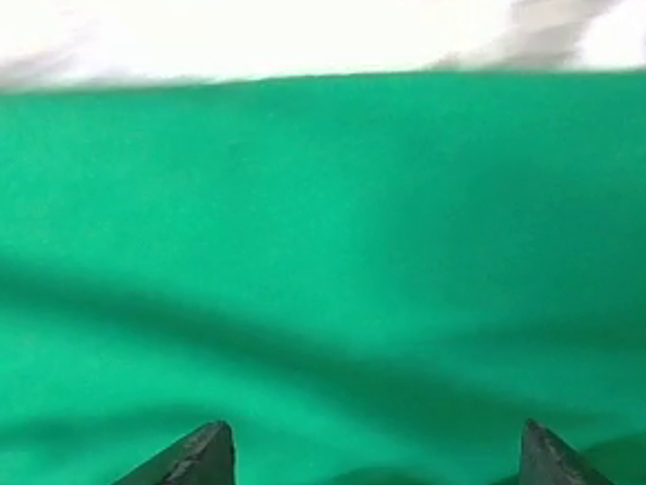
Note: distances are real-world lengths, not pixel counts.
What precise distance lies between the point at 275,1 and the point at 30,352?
10.1 centimetres

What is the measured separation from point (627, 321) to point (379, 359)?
0.054m

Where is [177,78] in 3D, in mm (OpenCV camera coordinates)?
(-31, -35, 199)

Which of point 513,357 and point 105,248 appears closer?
point 513,357

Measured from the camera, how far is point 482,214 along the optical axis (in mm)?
181

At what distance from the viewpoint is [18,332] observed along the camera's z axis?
215 mm

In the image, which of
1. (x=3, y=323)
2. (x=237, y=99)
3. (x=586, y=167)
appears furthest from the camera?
(x=3, y=323)

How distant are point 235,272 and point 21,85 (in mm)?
65

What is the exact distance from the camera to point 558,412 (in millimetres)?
183

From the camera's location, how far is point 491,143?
178 mm

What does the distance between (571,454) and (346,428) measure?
0.271 ft

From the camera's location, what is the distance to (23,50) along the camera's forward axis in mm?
209

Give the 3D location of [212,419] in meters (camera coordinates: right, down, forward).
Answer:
(-0.026, 0.042, 0.208)

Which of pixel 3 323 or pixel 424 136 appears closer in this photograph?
pixel 424 136

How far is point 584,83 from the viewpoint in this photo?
17.1 centimetres

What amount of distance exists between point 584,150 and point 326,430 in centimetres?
8.5

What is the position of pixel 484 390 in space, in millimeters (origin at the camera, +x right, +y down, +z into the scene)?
(35, 32, 187)

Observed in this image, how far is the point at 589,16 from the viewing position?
170 millimetres

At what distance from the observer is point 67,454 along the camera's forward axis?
22.0cm

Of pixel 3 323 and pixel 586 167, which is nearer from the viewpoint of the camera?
pixel 586 167

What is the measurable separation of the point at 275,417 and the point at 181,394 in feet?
0.078

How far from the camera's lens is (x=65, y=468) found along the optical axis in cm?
22.0

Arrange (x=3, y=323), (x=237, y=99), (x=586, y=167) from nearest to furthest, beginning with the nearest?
(x=586, y=167)
(x=237, y=99)
(x=3, y=323)
